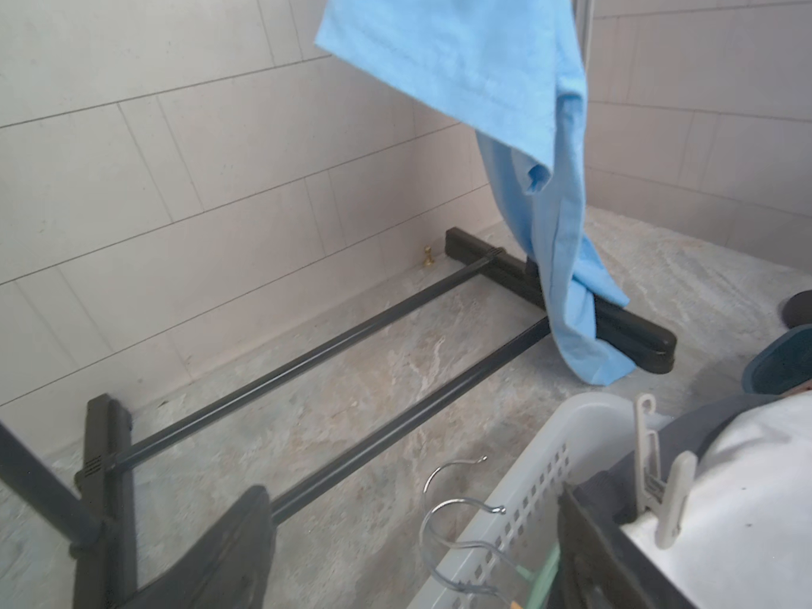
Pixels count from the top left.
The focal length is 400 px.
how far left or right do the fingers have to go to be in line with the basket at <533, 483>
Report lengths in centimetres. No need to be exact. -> Right 8 cm.
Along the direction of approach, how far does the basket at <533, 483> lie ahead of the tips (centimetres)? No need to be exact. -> 11 cm.
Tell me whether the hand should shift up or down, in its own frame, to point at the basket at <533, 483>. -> Down.
